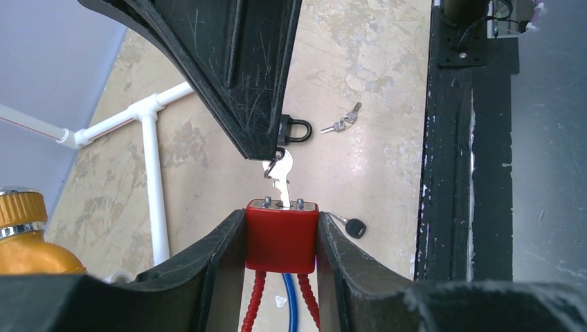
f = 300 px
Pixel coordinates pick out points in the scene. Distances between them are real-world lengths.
The distance of point column 484, row 37 from point column 483, row 170 is about 22 cm.
The image puts point column 483, row 170 at a depth of 41 cm.
Comparing point column 541, row 245 and point column 475, row 131, the smaller distance from the camera belongs to point column 541, row 245.
The distance from the camera to point column 314, row 147 exceeds that to point column 190, row 256 by 41 cm.
Point column 390, row 88 is at a depth of 49 cm.
The distance separating point column 314, row 147 and point column 190, row 256 is roughly 42 cm.
